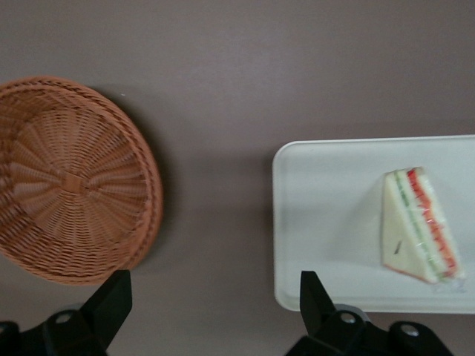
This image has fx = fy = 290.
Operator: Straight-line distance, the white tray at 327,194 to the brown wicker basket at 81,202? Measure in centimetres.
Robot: 36.6
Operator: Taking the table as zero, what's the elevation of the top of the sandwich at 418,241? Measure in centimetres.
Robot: 10.0
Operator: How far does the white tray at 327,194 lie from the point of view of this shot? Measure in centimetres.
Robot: 41.0
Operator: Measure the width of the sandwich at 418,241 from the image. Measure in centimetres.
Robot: 9.2
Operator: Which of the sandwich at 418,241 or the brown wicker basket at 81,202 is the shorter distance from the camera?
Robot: sandwich
